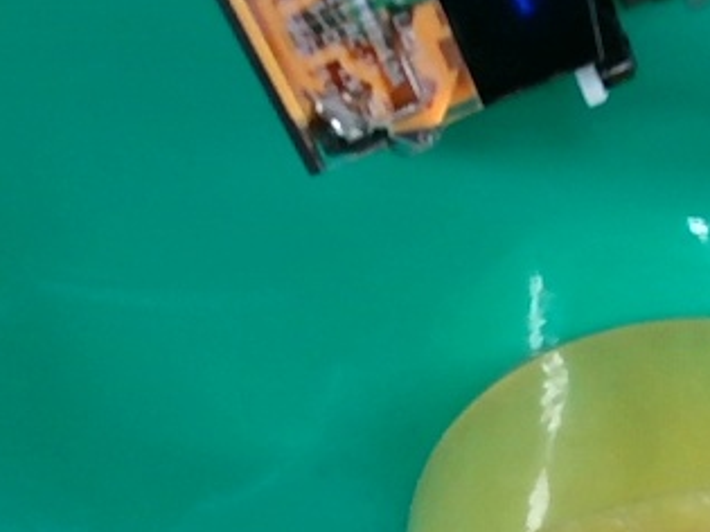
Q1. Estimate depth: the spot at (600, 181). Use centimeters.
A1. 13.8 cm

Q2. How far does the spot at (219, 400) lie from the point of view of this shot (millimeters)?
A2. 168 mm

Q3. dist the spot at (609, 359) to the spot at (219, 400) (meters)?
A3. 0.073 m

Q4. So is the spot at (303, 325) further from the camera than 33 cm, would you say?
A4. nope

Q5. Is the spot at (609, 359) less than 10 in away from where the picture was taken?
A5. yep

